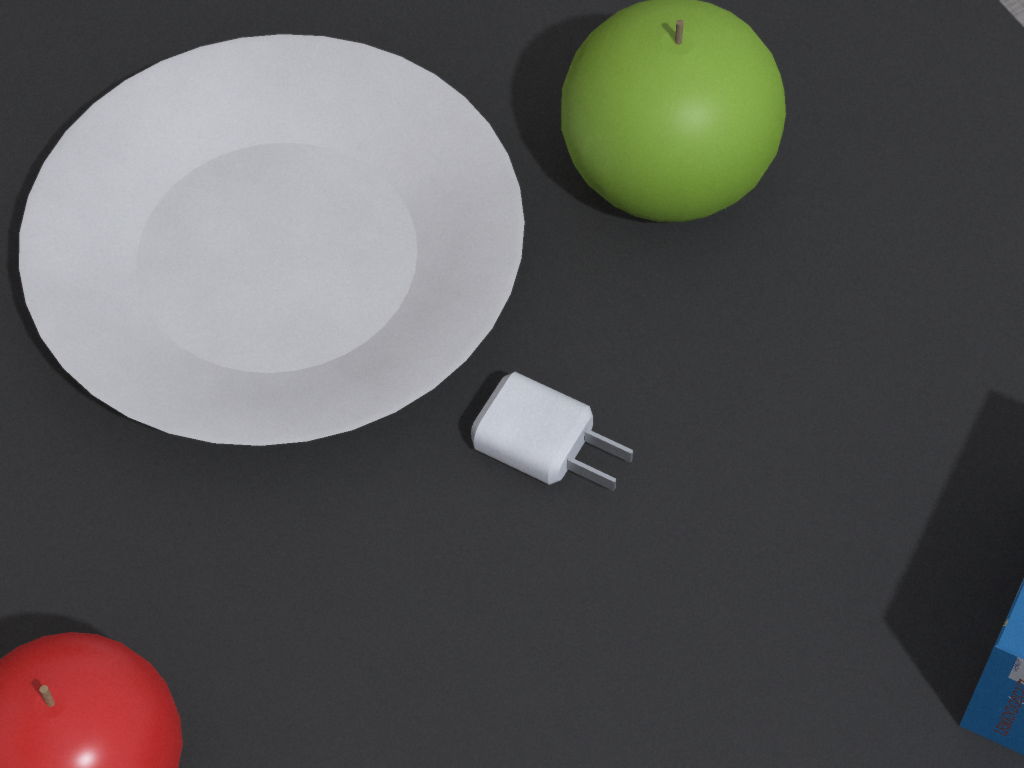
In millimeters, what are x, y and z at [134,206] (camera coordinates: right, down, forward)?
(-141, -66, 789)

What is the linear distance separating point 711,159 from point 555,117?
0.099 m

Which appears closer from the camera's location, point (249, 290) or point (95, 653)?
point (95, 653)

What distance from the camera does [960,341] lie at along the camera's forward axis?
761 mm

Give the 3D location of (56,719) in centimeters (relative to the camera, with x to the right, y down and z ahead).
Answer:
(-13.4, 9.9, 62.1)

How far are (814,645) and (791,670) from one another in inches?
0.48

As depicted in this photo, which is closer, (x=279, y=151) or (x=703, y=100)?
(x=703, y=100)

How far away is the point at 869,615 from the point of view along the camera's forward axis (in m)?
0.705

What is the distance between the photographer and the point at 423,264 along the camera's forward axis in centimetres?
77.5

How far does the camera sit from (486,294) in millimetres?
752

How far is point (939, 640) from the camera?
70.0 cm

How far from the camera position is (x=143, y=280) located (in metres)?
0.774

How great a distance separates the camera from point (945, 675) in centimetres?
69.3

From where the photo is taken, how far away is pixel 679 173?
73.9cm

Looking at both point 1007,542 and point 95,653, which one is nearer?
point 95,653

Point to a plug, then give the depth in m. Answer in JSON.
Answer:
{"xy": [540, 431], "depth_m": 0.724}

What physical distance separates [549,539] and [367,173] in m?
0.168

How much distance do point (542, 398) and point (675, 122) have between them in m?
0.106
